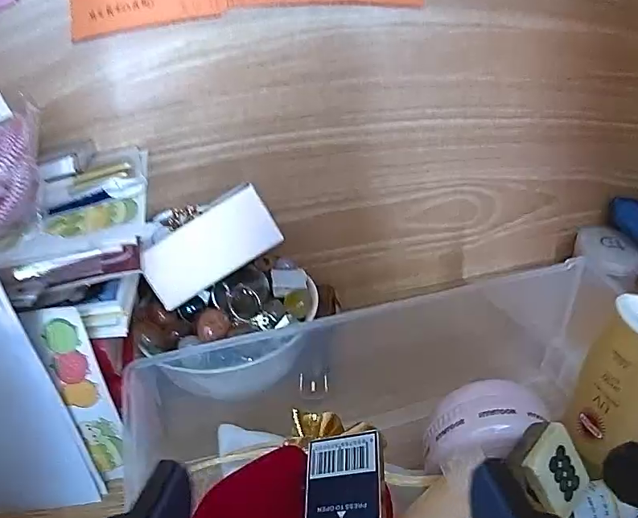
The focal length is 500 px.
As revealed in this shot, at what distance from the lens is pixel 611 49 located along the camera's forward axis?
322 millimetres

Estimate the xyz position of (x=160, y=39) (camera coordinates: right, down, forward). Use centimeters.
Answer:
(-9.0, -12.9, 25.7)

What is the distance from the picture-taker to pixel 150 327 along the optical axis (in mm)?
255

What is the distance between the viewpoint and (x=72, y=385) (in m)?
0.21

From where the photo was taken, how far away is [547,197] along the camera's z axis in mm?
377

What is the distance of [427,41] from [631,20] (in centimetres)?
19.1

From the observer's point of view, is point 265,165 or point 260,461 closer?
point 260,461

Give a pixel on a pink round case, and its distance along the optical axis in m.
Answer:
(483, 421), 0.184 m

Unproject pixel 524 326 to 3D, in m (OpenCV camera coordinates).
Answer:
(0.121, 0.037, 0.273)

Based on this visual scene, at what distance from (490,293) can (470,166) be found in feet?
0.43

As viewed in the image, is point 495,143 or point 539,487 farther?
point 495,143

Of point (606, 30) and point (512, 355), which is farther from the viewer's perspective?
point (606, 30)

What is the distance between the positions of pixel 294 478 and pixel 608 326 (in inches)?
5.55

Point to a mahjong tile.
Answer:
(557, 468)

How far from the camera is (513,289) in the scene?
0.25 meters

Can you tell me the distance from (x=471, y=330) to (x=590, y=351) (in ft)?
0.25

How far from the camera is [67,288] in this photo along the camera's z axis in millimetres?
202

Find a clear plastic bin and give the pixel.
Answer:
[356,335]

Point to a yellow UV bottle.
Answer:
[627,384]

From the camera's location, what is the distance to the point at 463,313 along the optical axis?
9.89 inches

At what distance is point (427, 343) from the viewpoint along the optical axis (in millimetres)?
255

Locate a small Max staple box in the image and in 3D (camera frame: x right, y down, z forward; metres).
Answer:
[346, 496], at (0.009, 0.079, 0.152)
